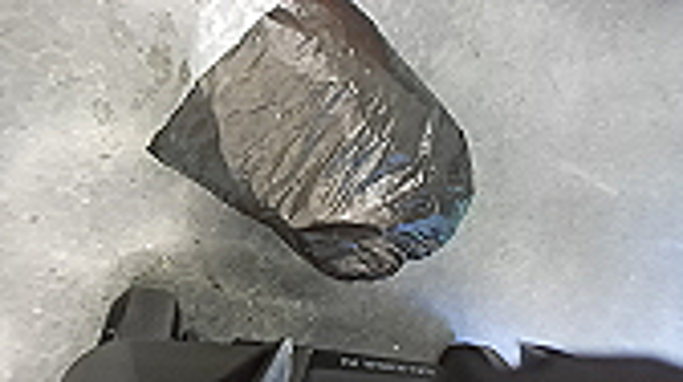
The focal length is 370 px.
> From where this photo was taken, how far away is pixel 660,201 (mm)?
1061mm
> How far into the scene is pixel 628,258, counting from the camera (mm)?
1018mm
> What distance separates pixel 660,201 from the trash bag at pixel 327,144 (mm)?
1178mm
